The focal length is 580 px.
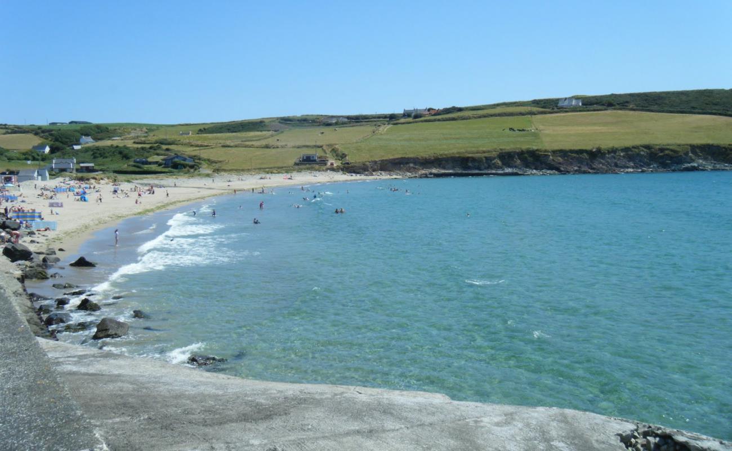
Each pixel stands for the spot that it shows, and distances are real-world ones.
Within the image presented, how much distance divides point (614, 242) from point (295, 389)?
3154 centimetres

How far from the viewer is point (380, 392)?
14016mm

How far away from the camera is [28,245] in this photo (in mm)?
35219

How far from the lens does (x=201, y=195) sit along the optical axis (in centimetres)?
7281

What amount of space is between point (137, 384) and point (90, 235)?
3185cm

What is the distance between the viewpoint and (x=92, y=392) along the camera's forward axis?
41.2 feet

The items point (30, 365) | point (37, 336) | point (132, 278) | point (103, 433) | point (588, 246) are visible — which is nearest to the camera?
point (103, 433)

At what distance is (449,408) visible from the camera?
41.3 ft

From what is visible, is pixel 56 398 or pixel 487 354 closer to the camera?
pixel 56 398

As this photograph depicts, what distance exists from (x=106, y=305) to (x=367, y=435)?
16.8 metres

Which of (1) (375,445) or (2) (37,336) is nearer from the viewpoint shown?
(1) (375,445)

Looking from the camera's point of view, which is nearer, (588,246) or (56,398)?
(56,398)

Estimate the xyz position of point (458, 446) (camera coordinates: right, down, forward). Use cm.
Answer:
(167, 400, 1047)

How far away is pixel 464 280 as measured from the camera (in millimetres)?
28219

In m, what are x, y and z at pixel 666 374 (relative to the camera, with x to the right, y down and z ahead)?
(8.75, 4.31, 16.80)

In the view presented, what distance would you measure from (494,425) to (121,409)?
293 inches

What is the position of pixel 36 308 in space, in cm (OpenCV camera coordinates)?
(-1275, 319, 2234)

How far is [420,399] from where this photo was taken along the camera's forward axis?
523 inches

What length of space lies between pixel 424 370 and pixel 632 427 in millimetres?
6573

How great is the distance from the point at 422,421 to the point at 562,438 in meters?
2.70

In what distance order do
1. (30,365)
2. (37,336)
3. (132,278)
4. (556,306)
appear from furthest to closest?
(132,278) → (556,306) → (37,336) → (30,365)

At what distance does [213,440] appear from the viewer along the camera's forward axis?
1001 centimetres

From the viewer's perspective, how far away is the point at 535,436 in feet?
36.6
